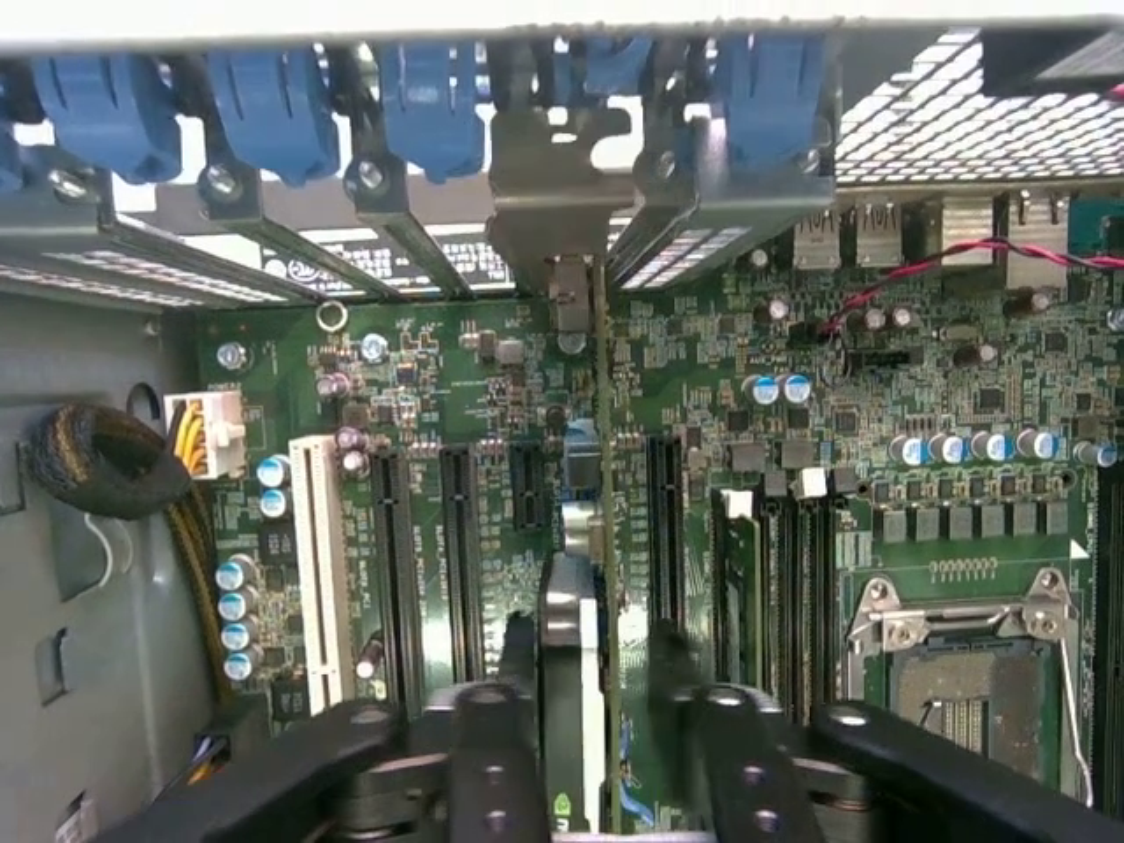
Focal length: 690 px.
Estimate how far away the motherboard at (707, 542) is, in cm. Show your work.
Physical size ≈ 26.7 cm
Opposite edges: (232, 578), (1096, 513)
Apparent size = √((1096 − 232)² + (578 − 513)²) = 866 px
Depth = focal length × physical size / apparent size = 690 × 26.7 / 866 = 21.3 cm
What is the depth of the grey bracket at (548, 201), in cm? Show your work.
Physical size ≈ 1.9 cm
Opposite edges: (494, 201), (633, 201)
Apparent size = 633 − 494 = 139 px
Depth = focal length × physical size / apparent size = 690 × 1.9 / 139 = 9.4 cm
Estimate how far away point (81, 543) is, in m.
0.158
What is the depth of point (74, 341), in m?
0.159
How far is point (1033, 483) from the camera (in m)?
0.214
